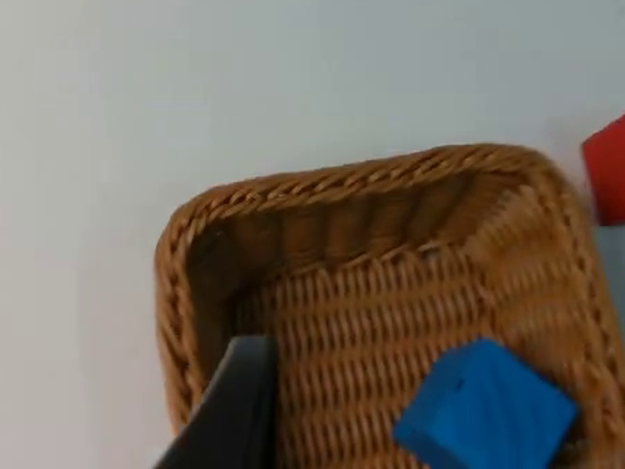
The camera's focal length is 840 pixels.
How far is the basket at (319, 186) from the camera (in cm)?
36.9
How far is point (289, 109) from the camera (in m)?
0.458
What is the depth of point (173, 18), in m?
0.466
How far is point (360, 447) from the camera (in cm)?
40.2
